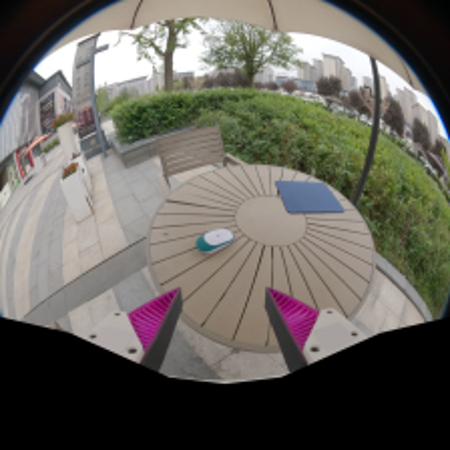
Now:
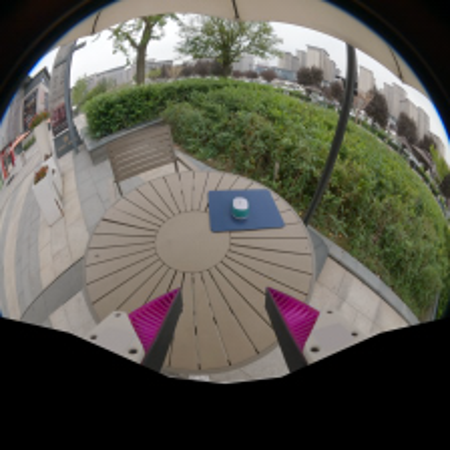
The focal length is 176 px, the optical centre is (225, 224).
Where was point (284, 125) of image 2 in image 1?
[316, 133]
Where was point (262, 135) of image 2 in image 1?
[298, 142]
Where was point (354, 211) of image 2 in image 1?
[382, 215]
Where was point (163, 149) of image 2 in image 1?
[214, 147]
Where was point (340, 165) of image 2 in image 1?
[371, 170]
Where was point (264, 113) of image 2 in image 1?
[296, 122]
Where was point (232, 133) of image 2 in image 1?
[268, 140]
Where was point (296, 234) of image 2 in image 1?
[355, 218]
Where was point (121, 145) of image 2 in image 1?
[171, 140]
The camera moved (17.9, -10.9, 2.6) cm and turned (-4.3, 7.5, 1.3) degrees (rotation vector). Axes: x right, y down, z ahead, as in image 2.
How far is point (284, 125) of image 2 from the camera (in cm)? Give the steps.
In image 1: (316, 133)
Lens distortion: too large to triangulate
Depth by eye ≈ 178.0 cm
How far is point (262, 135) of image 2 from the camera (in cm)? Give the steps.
In image 1: (298, 142)
Lens distortion: too large to triangulate
Depth by eye ≈ 175.4 cm
